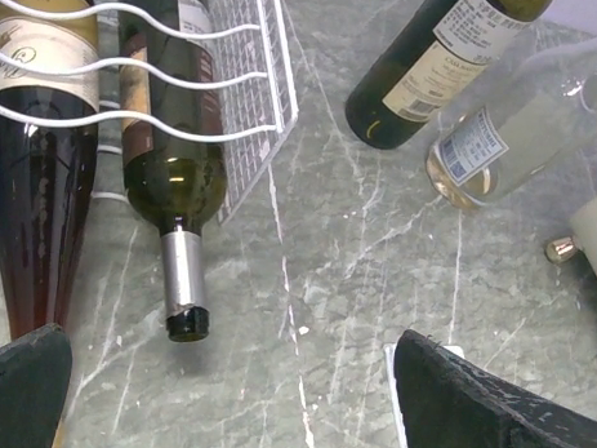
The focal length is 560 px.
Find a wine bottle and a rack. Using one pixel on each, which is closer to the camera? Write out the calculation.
Wine bottle: at (542, 115), depth ≈ 45.2 cm
Rack: at (245, 43), depth ≈ 38.4 cm
Comparison: 38.4 < 45.2
Answer: rack
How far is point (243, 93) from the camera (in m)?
0.382
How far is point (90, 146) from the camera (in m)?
0.372
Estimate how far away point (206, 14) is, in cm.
43.0
